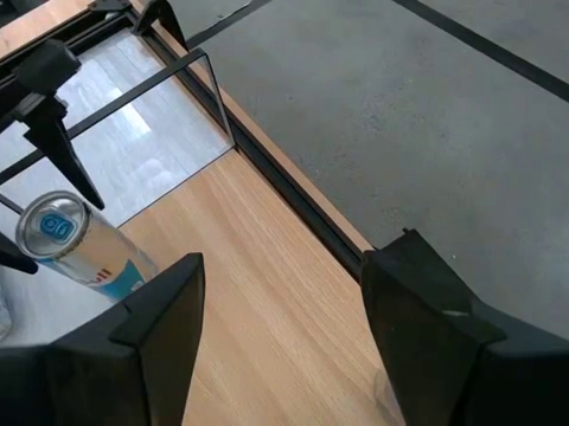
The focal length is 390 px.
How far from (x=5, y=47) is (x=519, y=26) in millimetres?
1849

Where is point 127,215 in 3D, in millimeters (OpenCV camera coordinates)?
(-195, 4, 458)

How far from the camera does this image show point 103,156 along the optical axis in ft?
1.655

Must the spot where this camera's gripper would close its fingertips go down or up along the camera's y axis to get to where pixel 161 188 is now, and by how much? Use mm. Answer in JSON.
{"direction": "up", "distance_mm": 49}

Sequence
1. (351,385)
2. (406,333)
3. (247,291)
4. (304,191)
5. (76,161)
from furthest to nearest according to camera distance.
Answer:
(304,191) → (247,291) → (351,385) → (76,161) → (406,333)

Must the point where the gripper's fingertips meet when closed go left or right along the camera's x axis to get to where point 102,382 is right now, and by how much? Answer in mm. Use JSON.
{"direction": "left", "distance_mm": 21}

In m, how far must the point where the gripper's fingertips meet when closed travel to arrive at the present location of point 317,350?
0.239

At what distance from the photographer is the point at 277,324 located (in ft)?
1.109

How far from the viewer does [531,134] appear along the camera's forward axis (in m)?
1.432

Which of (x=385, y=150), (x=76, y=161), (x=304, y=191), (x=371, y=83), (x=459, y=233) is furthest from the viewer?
(x=371, y=83)

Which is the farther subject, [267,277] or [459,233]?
[459,233]

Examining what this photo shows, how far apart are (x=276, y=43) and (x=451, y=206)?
1064 millimetres

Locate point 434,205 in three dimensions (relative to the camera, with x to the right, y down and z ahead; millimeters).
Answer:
(497, -26, 1341)

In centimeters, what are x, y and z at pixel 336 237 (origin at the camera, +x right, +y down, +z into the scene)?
(5.0, 2.4, 38.8)

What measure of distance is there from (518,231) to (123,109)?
1.233 metres

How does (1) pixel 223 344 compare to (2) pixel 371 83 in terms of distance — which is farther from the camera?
(2) pixel 371 83

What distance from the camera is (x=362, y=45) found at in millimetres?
1714

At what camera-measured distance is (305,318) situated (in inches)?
13.31

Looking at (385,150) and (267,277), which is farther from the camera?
(385,150)

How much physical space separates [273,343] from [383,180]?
1.148m

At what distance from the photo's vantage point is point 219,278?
14.23 inches

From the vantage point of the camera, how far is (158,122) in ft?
1.710

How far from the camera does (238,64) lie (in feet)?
5.712

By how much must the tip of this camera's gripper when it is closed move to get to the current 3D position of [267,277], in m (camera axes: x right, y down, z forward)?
(-0.016, 0.042, 0.248)

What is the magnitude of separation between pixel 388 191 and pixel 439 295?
4.398 feet

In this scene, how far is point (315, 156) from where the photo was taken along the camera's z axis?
1469mm

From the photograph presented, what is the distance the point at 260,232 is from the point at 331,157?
1122mm
